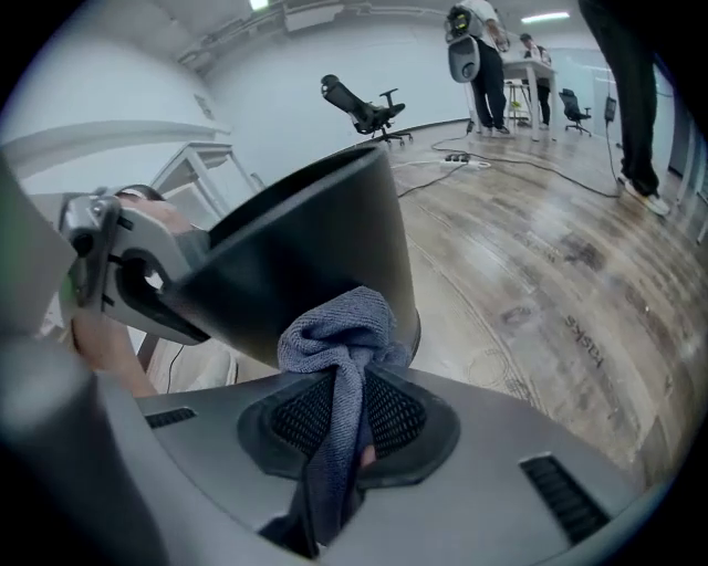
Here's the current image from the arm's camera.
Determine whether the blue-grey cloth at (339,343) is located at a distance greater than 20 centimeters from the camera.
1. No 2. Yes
1.
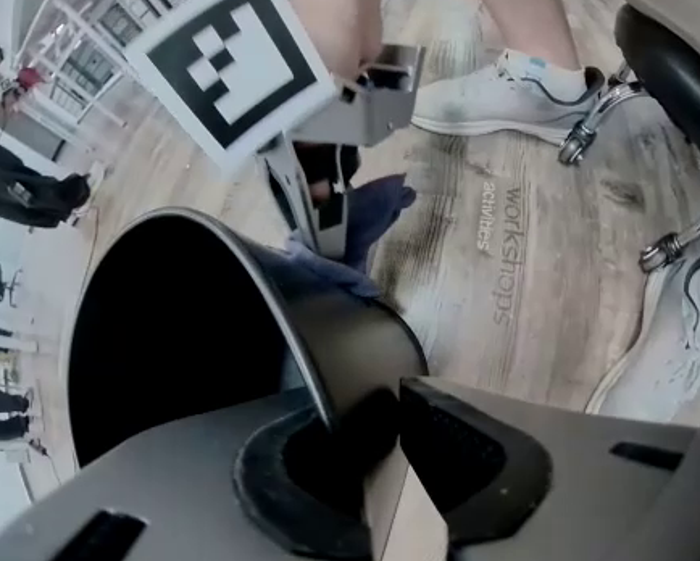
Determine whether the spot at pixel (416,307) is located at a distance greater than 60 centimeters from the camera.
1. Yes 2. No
2.
